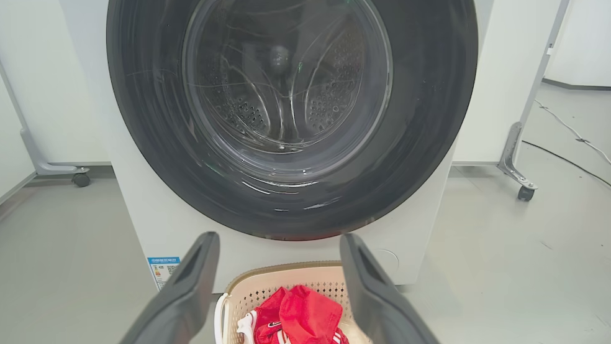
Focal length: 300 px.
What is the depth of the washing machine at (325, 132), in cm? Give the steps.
Actual span ≈ 51.6 cm
Opposite edges: (100, 132), (457, 132)
Span in pixels = 457 - 100 = 357 px
Depth = focal length × actual span / span in pixels = 300 × 51.6 / 357 = 43.4 cm
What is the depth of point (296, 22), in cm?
42.2
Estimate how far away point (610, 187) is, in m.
1.12
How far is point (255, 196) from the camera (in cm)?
49.7
